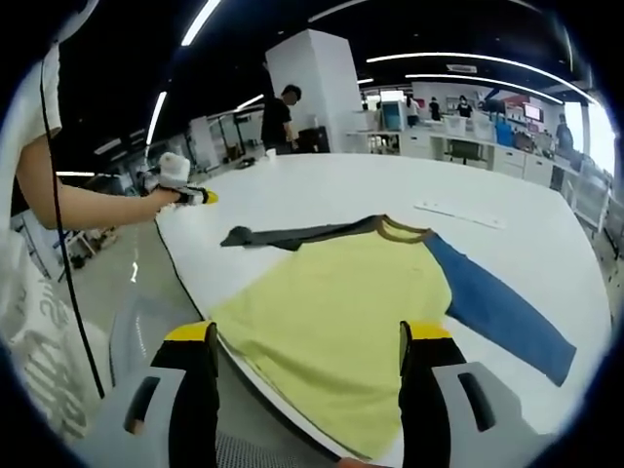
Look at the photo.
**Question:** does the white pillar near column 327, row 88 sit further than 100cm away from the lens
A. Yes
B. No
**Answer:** A.

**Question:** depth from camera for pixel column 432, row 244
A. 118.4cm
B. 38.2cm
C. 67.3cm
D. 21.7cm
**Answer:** B.

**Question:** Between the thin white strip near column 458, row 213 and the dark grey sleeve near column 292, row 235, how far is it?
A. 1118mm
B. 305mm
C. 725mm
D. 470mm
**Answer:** D.

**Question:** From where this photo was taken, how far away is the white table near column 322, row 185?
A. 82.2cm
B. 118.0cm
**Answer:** A.

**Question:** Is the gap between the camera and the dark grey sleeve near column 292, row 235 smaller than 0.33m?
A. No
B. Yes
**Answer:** A.

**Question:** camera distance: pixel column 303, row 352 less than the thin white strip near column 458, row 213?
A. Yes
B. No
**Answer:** A.

